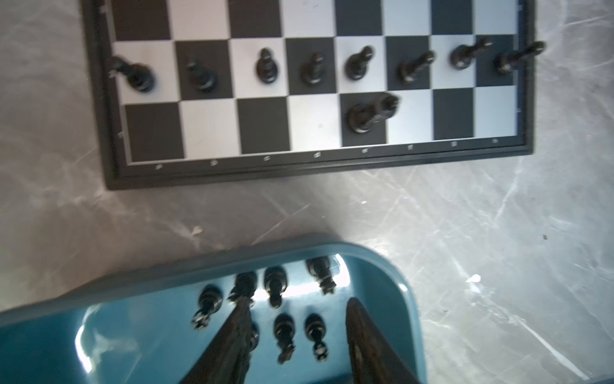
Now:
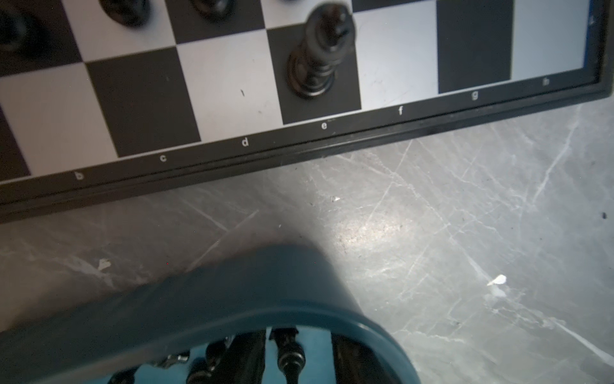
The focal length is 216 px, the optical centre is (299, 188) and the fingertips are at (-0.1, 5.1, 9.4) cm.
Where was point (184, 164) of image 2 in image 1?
[279, 163]
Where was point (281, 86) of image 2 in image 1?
[342, 125]
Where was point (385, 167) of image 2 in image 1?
[397, 184]
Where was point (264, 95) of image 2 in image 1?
[332, 129]
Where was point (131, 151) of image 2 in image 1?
[249, 151]
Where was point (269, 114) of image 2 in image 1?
[333, 140]
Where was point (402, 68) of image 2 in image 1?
[412, 123]
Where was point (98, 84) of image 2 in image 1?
[240, 111]
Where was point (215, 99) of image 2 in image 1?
[303, 127]
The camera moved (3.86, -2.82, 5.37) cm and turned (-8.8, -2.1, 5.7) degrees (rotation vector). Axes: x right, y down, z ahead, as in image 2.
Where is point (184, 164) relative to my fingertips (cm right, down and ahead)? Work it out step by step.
Same point in image 1: (279, 163)
Lens distortion: small
Corrected for the turn = (279, 163) rotated by (8.8, 2.1, -5.7) degrees = (282, 130)
Shift in x = 282 - 184 = 98 px
Pixels from centre = 282 - 299 = -17 px
Depth = (focal length · move right - pixels from centre · move ahead) / shift = (216 · 3.86 - (-17) · 5.37) / 98 = (833.76 - (-91.29)) / 98 = 925.05 / 98 = 9.4 cm
Right of the camera = (x - centre x) · depth / focal length = (184 - 299) · 9.4 / 216 = -5.0 cm
Down from the camera = (y - centre y) · depth / focal length = (164 - 188) · 9.4 / 216 = -1.0 cm
Offset = (right, down, depth) - fingertips = (-5.0, -1.0, 9.4) - (-0.1, 5.1, 9.4) = (-4.9, -6.1, 0.0) cm
Would closing now pinch that exact spot? no
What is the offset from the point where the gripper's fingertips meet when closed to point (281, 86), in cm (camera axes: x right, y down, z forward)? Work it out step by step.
Same point in image 1: (342, 125)
Lens distortion: small
Corrected for the turn = (342, 125) rotated by (8.8, 2.1, -5.7) degrees = (345, 82)
Shift in x = 345 - 281 = 64 px
Pixels from centre = 345 - 299 = 46 px
Depth = (focal length · move right - pixels from centre · move ahead) / shift = (216 · 3.86 - 46 · 5.37) / 64 = (833.76 - 247.02) / 64 = 586.74 / 64 = 9.2 cm
Right of the camera ≈ -0.8 cm
Down from the camera ≈ -4.0 cm
Offset = (right, down, depth) - fingertips = (-0.8, -4.0, 9.2) - (-0.1, 5.1, 9.4) = (-0.7, -9.1, -0.2) cm
Would closing now pinch that exact spot? no
